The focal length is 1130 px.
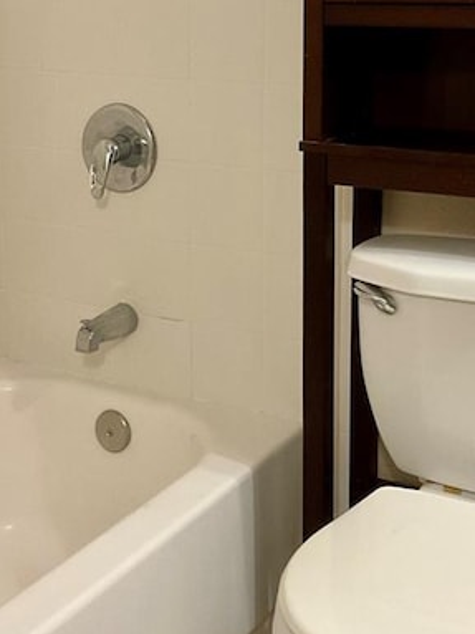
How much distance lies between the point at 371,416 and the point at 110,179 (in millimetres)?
705

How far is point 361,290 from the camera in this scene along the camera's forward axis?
72.9 inches

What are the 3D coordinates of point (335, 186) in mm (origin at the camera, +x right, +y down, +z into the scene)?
(161, -215, 1859)

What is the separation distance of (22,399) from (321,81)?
3.31ft

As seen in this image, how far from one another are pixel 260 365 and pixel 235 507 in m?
0.34

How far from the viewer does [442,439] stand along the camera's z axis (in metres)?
1.86

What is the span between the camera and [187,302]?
228 cm

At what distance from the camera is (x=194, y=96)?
84.5 inches

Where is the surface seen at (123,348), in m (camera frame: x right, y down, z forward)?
(-0.24, 0.06, 2.38)

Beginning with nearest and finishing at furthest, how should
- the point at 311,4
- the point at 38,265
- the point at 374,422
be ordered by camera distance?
the point at 311,4, the point at 374,422, the point at 38,265

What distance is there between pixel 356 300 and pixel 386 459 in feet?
1.36

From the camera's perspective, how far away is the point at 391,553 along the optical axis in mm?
1663

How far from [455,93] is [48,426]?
1077 mm

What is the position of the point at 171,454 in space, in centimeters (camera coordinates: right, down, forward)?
(-13, 26, 222)

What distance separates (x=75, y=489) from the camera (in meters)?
2.34

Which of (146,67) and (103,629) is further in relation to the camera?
(146,67)

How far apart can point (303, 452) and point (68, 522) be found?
578 mm

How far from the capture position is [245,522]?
2032 mm

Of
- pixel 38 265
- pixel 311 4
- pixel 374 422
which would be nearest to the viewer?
pixel 311 4

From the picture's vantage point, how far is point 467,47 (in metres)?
1.88

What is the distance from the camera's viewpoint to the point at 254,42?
2.05 metres

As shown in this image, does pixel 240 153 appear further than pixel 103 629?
Yes
